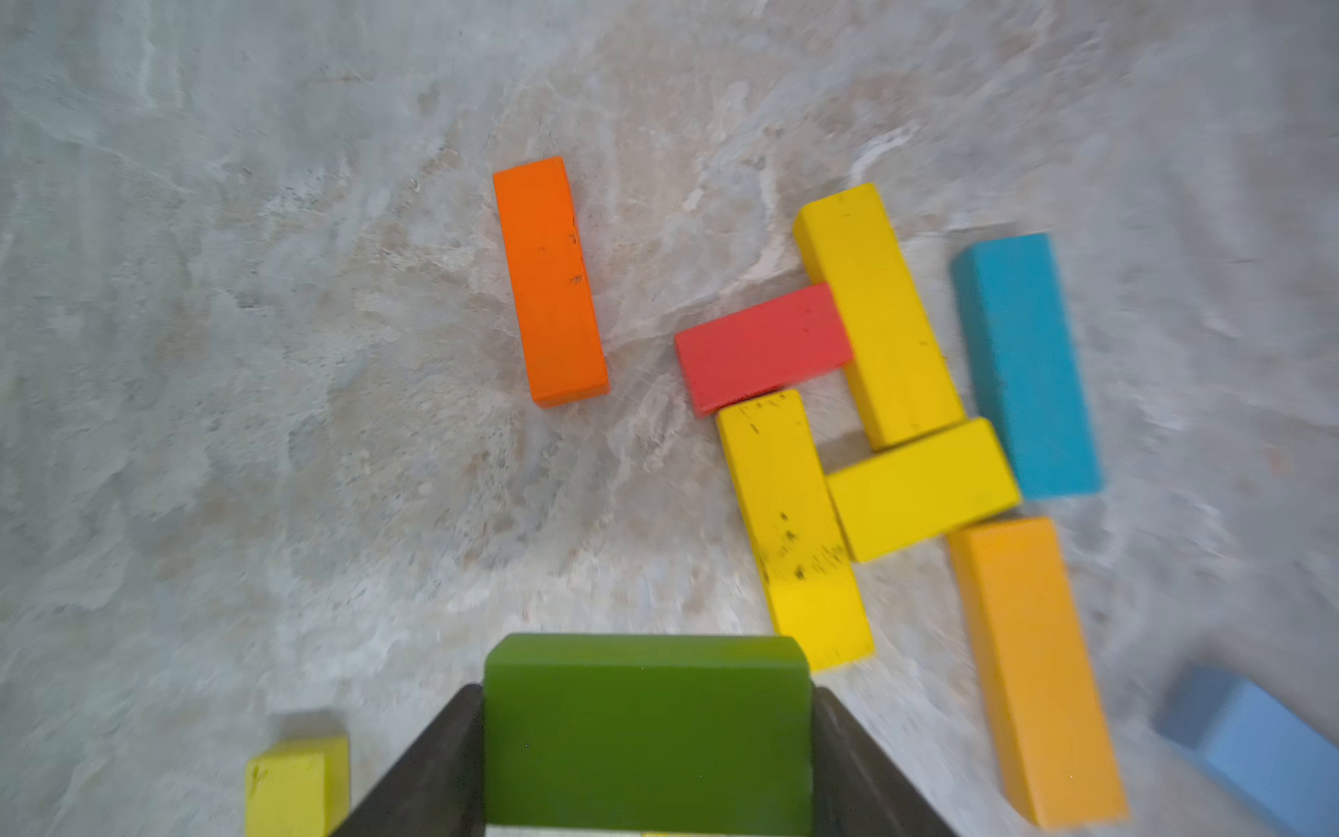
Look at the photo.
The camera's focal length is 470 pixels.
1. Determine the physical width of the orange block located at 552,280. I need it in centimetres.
3
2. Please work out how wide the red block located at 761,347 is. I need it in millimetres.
29
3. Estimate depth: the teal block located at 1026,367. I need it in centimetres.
16
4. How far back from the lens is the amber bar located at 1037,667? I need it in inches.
6
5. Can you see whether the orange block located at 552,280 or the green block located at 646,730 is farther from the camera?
orange block
